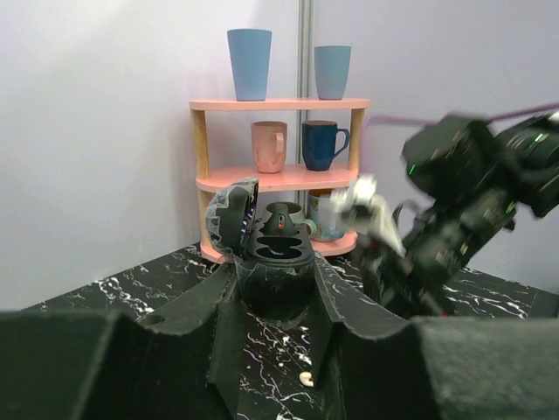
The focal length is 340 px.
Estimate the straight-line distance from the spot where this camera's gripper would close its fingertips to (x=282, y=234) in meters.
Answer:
0.02

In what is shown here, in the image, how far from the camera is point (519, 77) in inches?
26.38

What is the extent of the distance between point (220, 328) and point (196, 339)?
0.02 metres

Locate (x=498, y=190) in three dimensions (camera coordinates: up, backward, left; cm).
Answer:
(2.0, -30.0, -19.3)

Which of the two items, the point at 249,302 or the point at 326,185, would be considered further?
the point at 326,185

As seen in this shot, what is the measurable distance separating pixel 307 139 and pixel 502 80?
0.42m

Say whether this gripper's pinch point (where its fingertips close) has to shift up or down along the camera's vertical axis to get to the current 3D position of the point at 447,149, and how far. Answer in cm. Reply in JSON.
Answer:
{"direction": "up", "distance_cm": 7.1}

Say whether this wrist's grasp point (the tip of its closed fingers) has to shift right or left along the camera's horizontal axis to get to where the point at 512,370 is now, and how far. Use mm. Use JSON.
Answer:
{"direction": "right", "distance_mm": 23}

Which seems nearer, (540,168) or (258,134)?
(540,168)

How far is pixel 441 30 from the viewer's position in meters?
0.74

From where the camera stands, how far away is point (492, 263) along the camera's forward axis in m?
0.81

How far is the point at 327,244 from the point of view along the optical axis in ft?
2.72

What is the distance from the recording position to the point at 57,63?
571 millimetres

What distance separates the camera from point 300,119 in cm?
105.9

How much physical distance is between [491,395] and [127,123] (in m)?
0.76

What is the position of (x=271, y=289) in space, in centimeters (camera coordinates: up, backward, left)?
(-2.3, -10.2, 0.3)

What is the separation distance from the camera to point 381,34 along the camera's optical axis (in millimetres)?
829

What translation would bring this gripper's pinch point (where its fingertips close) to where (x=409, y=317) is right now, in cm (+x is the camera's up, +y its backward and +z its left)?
(-7.4, -15.4, -11.7)

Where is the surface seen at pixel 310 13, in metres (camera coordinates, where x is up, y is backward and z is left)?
(0.557, -0.944, -0.083)

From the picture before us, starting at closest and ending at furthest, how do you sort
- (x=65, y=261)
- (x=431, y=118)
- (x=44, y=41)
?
(x=44, y=41) < (x=65, y=261) < (x=431, y=118)

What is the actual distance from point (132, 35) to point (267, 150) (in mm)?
345

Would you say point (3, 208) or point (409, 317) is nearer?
point (409, 317)

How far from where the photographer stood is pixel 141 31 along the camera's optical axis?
0.66 meters

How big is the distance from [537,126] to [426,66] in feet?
1.73

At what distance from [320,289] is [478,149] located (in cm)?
25.7

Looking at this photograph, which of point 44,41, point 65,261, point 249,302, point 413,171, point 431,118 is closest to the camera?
point 249,302

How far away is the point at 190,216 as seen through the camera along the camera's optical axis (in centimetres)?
87.1
